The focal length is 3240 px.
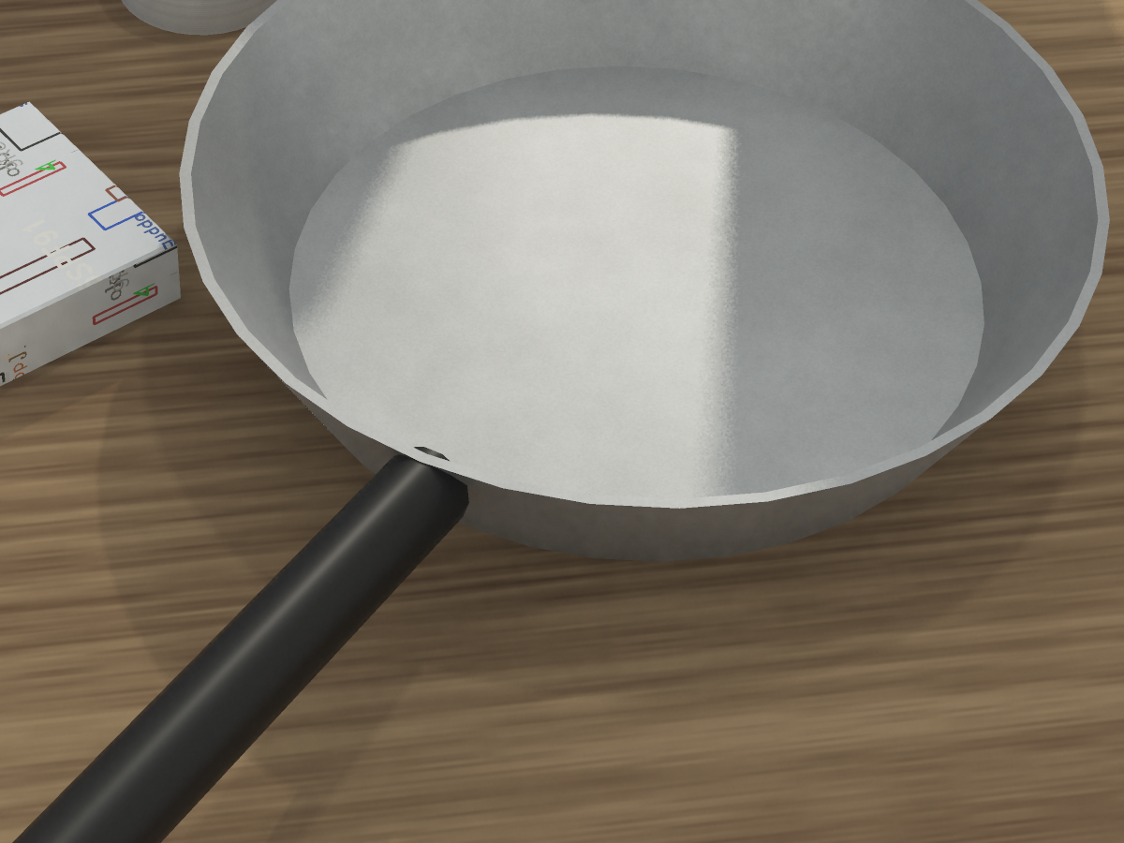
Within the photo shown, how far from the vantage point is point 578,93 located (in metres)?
0.92

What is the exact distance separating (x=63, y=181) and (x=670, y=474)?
184 mm

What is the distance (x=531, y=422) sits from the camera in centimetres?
82.9

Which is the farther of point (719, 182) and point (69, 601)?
point (719, 182)

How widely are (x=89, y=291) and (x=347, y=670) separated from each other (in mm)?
133

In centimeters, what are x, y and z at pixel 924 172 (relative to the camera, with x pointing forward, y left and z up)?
(90.1, -10.1, 6.9)

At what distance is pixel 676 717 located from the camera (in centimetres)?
76.8

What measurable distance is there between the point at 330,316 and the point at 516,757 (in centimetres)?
15.3

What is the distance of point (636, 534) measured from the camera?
77.8 centimetres

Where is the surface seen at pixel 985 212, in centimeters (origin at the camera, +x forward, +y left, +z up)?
(88.0, -11.5, 5.7)

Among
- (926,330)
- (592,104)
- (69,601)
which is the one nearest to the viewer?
(69,601)

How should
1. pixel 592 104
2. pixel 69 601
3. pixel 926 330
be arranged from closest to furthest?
pixel 69 601 < pixel 926 330 < pixel 592 104

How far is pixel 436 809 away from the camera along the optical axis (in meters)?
0.75

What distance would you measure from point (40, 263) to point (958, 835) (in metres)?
0.28

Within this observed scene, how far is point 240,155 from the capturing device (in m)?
0.86

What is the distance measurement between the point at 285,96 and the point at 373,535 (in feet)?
0.61

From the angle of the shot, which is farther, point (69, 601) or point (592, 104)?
point (592, 104)

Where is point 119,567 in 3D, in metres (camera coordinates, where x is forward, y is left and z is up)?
(0.795, 0.109, -0.036)

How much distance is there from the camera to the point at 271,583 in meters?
0.72

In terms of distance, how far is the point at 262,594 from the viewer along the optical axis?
719 millimetres

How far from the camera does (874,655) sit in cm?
78.3

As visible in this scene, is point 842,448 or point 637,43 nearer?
point 842,448

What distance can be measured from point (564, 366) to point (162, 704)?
0.20m
